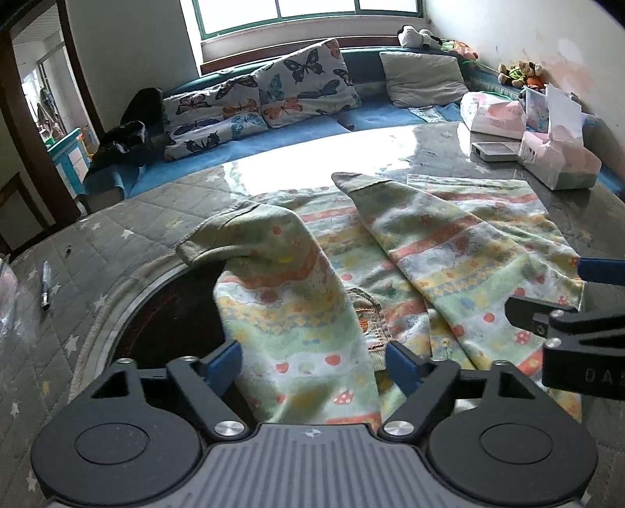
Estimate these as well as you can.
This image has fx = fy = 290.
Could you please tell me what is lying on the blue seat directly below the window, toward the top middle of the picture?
Patterned cushions
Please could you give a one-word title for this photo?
Laundry
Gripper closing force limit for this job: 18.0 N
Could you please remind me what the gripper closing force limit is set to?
18.0 N
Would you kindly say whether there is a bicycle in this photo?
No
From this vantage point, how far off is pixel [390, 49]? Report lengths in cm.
149.6
